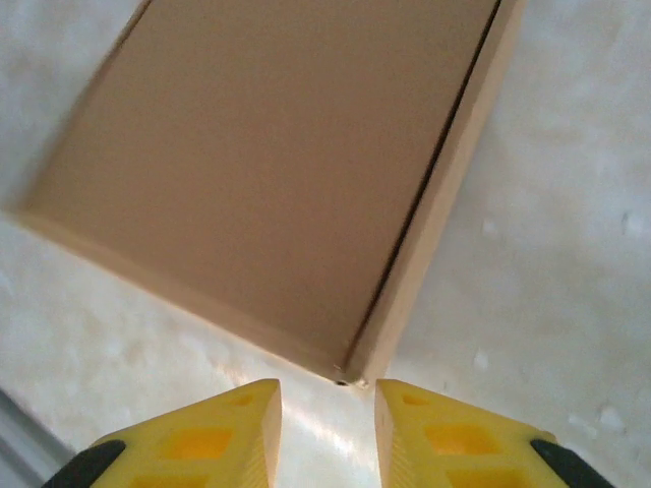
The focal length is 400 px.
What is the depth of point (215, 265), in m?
0.133
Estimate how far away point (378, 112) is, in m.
0.128
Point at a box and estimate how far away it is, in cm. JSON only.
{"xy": [260, 158], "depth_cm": 13.6}
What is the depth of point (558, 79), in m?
0.168
